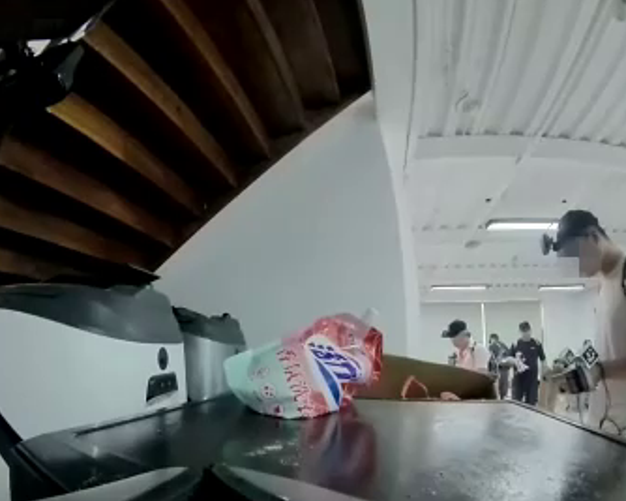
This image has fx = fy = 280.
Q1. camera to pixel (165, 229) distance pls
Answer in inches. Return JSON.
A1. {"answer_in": 67.4}

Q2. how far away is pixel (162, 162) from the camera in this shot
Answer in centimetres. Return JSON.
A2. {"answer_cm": 140.7}

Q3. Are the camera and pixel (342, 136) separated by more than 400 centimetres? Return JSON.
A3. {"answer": false}

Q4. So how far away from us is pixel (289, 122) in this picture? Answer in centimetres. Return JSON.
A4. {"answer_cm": 181.6}

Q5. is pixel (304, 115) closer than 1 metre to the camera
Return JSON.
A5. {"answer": false}

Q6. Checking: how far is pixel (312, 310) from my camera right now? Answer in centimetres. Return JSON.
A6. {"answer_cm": 163.8}

